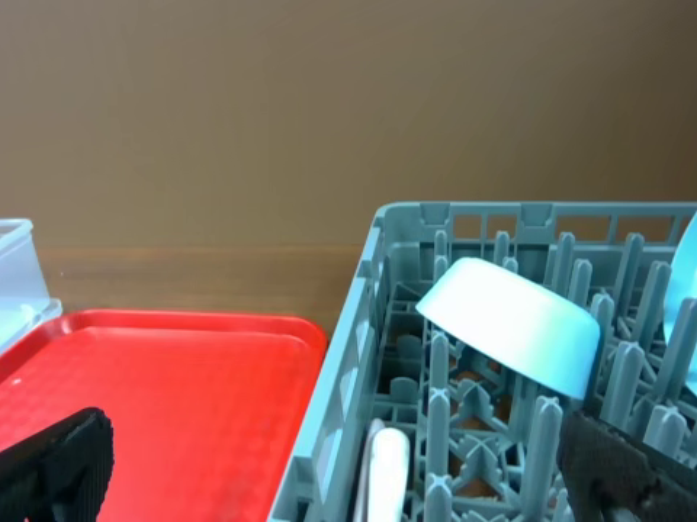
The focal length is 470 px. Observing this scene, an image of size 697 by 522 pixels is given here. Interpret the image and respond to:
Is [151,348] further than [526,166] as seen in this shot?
No

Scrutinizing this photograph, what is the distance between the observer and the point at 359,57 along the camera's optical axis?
0.539 m

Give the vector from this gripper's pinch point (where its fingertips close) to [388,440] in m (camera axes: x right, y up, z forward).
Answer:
(0.026, -0.070, 0.180)

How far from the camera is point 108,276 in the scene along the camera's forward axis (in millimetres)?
596

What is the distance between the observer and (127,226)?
66.5 cm

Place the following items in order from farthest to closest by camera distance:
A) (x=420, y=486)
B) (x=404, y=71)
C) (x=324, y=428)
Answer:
(x=404, y=71) → (x=420, y=486) → (x=324, y=428)

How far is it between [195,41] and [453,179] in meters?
0.352

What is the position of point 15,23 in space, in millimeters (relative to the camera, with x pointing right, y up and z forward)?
(-410, 292, 562)

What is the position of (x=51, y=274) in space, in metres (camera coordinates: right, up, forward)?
(-0.391, -0.018, 0.606)

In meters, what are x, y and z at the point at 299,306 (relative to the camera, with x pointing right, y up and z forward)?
(-0.052, -0.049, 0.503)

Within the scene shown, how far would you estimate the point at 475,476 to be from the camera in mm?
279

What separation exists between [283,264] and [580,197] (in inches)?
14.70

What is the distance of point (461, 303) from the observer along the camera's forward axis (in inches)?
11.59

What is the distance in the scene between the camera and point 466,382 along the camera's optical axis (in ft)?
1.069

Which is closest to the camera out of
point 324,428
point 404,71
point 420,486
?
point 324,428

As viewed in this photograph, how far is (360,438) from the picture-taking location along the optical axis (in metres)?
0.305

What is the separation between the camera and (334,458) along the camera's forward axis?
225 mm

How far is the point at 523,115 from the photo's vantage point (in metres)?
0.546

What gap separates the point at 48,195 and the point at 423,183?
1.726 feet

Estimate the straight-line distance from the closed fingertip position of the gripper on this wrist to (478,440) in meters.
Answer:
0.215

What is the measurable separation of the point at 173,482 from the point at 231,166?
0.408 meters

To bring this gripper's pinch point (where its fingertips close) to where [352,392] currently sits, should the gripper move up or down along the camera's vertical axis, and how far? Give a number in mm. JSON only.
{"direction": "down", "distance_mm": 40}

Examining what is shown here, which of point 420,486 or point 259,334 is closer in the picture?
point 420,486

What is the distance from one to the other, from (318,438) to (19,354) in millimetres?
368

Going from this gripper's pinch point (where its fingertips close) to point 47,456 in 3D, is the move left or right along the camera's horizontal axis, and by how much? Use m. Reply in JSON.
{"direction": "left", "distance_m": 0.045}

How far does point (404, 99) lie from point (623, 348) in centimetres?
38.5
